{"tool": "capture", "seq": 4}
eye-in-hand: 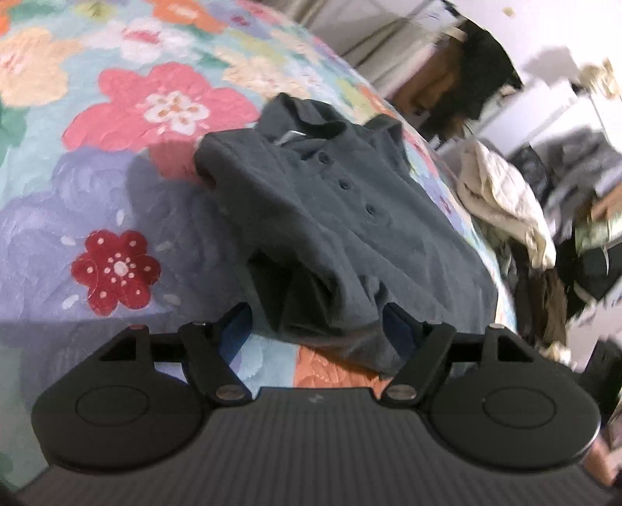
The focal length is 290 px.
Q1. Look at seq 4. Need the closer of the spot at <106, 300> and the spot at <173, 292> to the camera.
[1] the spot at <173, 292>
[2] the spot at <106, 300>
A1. 2

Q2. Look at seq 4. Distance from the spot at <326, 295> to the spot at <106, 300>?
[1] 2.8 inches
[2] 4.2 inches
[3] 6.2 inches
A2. 2

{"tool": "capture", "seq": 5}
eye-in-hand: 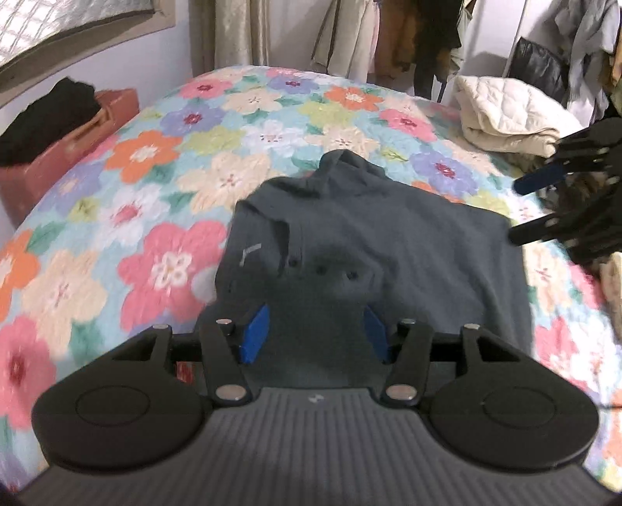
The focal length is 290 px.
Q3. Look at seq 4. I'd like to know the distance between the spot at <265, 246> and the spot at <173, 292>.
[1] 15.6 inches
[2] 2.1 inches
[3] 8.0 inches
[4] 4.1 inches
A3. 2

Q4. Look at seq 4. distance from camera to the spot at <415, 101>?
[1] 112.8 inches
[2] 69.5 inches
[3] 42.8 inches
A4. 3

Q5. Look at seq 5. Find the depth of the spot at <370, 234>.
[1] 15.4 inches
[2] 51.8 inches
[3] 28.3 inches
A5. 1

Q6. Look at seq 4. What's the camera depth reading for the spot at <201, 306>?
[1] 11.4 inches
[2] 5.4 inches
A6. 2

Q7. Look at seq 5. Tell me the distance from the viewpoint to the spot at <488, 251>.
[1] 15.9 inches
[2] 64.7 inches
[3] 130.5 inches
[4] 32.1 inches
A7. 1

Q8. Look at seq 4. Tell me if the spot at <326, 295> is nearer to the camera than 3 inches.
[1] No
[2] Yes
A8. 1

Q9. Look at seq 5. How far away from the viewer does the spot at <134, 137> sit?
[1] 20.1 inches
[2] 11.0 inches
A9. 1

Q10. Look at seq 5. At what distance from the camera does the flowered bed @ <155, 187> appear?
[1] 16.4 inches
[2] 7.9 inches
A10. 1

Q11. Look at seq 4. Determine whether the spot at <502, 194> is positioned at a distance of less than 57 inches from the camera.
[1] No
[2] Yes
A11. 2

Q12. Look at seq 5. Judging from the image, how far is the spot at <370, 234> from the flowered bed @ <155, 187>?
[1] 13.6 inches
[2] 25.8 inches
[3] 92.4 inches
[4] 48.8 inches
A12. 1

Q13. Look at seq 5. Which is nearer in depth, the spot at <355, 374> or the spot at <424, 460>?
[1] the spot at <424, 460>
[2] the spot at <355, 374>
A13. 1

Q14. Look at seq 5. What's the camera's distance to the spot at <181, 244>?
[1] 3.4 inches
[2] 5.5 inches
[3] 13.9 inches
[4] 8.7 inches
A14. 3

